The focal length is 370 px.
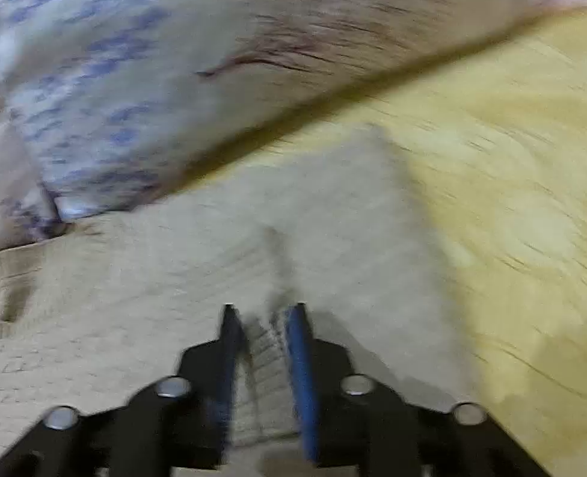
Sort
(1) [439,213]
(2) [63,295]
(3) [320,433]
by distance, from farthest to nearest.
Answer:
1. (2) [63,295]
2. (1) [439,213]
3. (3) [320,433]

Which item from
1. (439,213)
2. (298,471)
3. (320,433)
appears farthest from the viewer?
(439,213)

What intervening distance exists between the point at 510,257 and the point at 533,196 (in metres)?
0.033

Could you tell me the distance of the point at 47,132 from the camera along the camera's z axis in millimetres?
182

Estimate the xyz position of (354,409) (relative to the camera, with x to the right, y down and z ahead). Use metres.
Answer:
(0.014, 0.038, 0.075)

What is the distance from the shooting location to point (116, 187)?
0.215 metres

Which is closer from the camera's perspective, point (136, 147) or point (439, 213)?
point (439, 213)

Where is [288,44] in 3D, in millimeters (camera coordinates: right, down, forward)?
(-1, -99, 169)

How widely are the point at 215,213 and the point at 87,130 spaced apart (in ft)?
0.305

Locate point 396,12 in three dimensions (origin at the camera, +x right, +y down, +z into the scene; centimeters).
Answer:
(5.7, -11.8, 16.3)

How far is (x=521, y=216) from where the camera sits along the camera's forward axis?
0.452ft

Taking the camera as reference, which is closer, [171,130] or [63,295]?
[171,130]

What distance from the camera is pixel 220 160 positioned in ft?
0.749

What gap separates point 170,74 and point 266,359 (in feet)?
0.476

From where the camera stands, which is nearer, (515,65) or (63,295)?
(515,65)

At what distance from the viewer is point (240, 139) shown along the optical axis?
0.230 meters

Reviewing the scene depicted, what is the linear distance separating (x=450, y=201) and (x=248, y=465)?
0.139 m

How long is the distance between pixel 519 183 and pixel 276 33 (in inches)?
5.40

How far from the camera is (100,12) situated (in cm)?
14.1

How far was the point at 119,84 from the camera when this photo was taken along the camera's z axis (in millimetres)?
169

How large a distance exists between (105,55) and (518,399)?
0.790 ft

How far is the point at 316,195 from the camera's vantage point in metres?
0.160

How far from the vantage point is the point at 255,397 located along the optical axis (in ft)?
0.408
